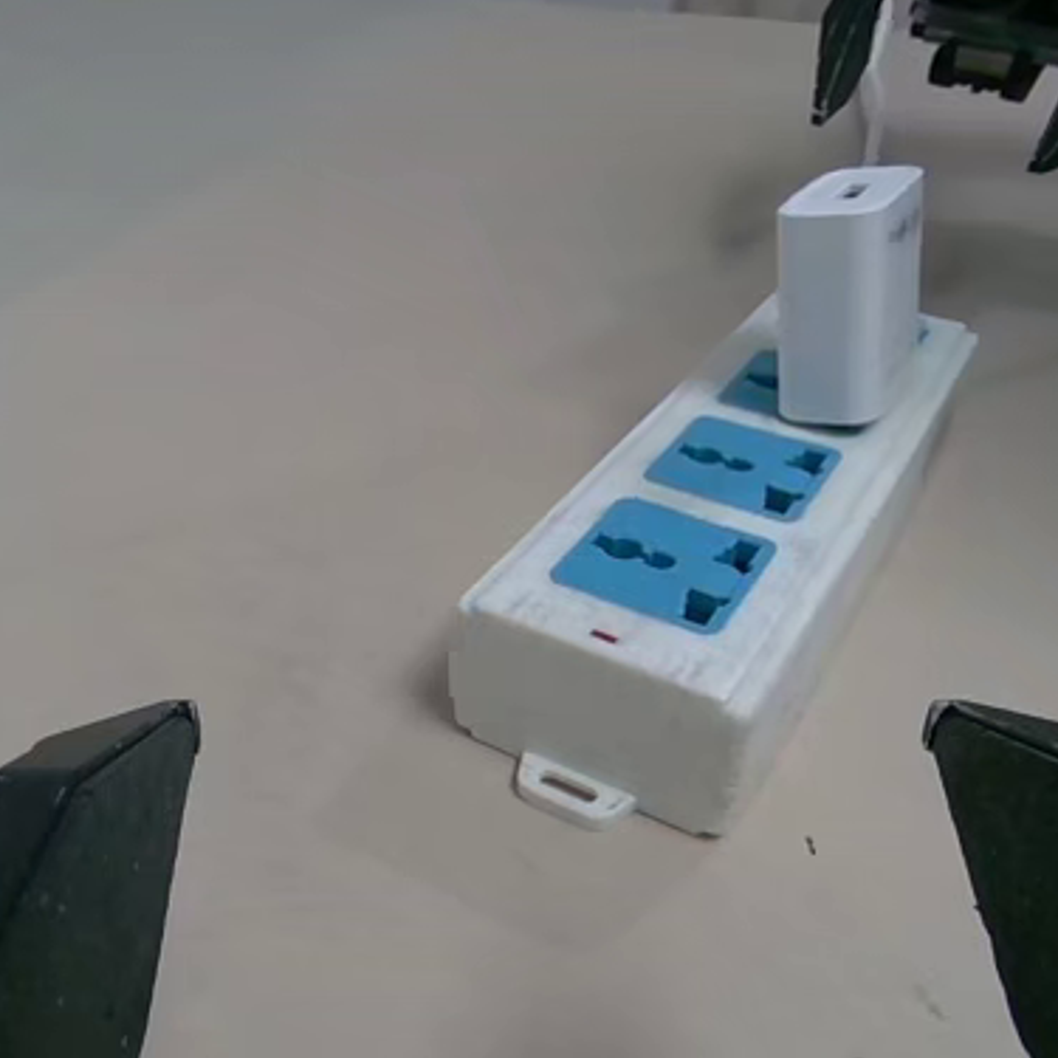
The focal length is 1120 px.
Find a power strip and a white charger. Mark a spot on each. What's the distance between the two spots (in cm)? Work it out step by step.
Power strip: at (644, 644), depth ~ 18.6 cm
White charger: at (853, 229), depth ~ 21.8 cm
Difference in the image plane ~ 9.5 cm
Depth difference = 21.8 - 18.6 = 3.2 cm
Distance = sqrt(difference in the image plane**2 + depth difference**2) = sqrt(9.5**2 + 3.2**2) = 10.0 cm
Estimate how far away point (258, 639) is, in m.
0.235
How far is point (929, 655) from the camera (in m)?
0.235
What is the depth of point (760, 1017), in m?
0.168
